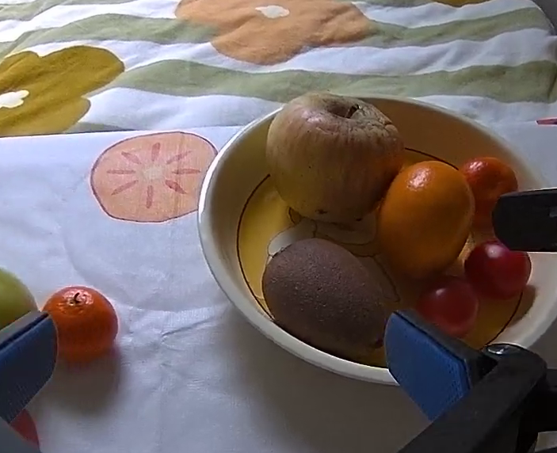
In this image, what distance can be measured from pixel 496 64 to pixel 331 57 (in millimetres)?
236

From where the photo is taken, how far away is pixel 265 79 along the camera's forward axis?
0.745 meters

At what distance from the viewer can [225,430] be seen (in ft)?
0.829

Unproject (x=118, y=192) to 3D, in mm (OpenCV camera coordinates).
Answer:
(-97, -20, 349)

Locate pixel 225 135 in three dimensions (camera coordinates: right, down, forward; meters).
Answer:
(-0.035, -0.061, 0.392)

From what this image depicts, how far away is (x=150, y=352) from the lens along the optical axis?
0.912ft

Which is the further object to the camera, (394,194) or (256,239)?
(256,239)

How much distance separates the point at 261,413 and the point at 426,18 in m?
0.774

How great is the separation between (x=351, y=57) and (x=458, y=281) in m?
0.580

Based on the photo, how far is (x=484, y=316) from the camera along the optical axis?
28.6 centimetres

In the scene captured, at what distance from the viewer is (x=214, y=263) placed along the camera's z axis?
0.895 feet

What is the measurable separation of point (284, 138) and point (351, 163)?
1.53 inches

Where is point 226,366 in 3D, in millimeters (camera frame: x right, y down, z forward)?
(-24, 67, 275)

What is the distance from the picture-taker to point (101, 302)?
26.6 centimetres

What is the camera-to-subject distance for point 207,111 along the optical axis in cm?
68.6

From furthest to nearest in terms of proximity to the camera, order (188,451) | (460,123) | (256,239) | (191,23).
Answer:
1. (191,23)
2. (460,123)
3. (256,239)
4. (188,451)

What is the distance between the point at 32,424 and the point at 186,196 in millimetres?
163

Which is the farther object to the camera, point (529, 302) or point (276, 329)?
point (529, 302)

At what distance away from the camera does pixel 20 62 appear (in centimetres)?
74.9

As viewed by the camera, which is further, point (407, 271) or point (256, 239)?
point (256, 239)

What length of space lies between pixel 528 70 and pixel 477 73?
79 millimetres

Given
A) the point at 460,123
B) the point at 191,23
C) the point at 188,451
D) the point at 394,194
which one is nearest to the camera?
the point at 188,451

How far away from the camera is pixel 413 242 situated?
10.88 inches
